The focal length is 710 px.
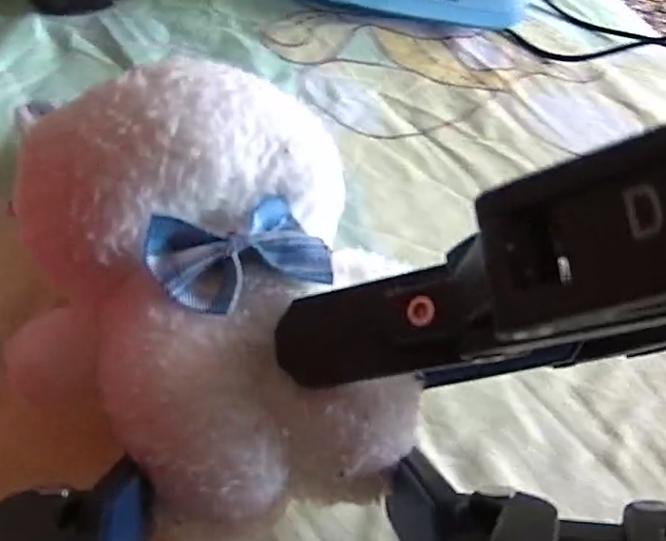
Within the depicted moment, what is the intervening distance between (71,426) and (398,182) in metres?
0.147

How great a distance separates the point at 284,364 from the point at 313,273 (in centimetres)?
2.1

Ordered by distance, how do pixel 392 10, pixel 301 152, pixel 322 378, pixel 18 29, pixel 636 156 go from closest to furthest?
pixel 636 156 → pixel 322 378 → pixel 301 152 → pixel 18 29 → pixel 392 10

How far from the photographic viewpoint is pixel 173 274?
148 millimetres

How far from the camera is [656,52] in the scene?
1.278 ft

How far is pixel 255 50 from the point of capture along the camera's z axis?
30.8 cm

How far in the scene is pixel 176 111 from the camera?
154mm

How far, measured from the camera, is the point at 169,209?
5.96 inches

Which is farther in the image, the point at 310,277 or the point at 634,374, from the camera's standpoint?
the point at 634,374

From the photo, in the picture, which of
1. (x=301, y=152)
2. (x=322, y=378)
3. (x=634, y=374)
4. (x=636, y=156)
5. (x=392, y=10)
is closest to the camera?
(x=636, y=156)

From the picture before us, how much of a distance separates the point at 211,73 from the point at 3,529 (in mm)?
114

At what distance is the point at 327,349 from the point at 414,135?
0.557ft

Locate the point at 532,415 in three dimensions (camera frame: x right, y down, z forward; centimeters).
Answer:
(5.9, 4.2, 20.1)

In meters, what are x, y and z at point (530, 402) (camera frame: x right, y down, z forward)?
(0.059, 0.039, 0.204)

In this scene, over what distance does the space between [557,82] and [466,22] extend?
0.182 feet

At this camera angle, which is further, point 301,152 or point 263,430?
point 301,152

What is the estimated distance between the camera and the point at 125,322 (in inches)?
5.77

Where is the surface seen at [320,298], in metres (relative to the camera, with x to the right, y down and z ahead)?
(-0.002, 0.005, 0.134)

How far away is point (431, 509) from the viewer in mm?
117

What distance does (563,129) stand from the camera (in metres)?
0.307

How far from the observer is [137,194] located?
14.9 cm

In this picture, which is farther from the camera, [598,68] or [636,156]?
[598,68]

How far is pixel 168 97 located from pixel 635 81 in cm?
29.4
